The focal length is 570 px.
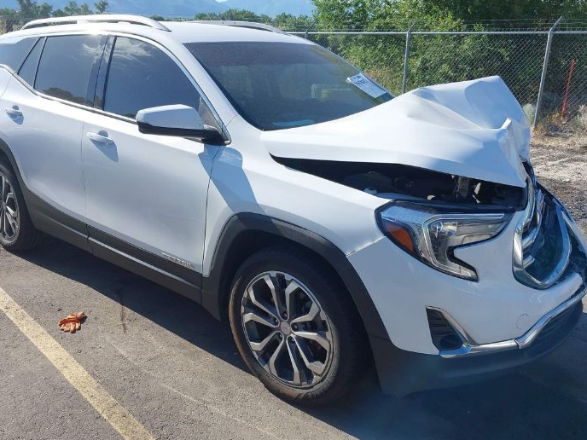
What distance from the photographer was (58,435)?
2.72 metres

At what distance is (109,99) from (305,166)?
1.62m

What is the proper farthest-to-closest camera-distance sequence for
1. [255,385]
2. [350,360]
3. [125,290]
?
[125,290] → [255,385] → [350,360]

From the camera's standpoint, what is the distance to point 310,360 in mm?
2835

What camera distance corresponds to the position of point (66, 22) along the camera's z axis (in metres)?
4.34

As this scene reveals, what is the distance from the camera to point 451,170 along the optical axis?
98.0 inches

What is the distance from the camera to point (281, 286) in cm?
284

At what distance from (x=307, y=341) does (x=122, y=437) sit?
0.99m

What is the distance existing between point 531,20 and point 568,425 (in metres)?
13.5

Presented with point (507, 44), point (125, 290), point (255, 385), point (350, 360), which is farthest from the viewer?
point (507, 44)

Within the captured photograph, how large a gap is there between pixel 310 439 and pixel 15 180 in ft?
10.3

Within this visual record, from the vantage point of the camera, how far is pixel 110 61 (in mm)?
3756

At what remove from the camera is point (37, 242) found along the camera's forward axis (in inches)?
187

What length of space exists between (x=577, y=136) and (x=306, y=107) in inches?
350

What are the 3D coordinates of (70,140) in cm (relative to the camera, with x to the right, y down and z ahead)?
(-152, -54, 385)

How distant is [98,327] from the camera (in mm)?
3720

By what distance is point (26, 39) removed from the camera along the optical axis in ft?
15.1

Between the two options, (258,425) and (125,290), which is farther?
(125,290)

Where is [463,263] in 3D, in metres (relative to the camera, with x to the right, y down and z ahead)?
(0.71, 0.18, 2.44)

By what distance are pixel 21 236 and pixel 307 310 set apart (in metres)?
2.93

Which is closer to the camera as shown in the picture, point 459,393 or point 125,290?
point 459,393

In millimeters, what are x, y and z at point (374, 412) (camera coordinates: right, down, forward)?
(417, 988, 2983)

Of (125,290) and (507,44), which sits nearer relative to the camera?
(125,290)
